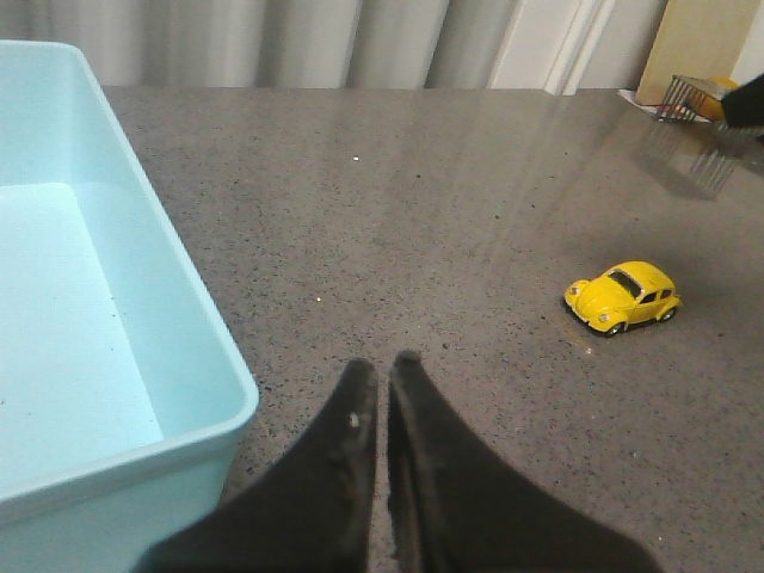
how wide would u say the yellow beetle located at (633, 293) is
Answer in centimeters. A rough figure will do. 5 cm
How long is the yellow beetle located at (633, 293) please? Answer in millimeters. 84 mm
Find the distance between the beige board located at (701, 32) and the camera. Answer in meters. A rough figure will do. 0.92 m
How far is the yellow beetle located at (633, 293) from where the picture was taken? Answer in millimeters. 448 mm
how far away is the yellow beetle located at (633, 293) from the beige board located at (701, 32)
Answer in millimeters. 679 mm
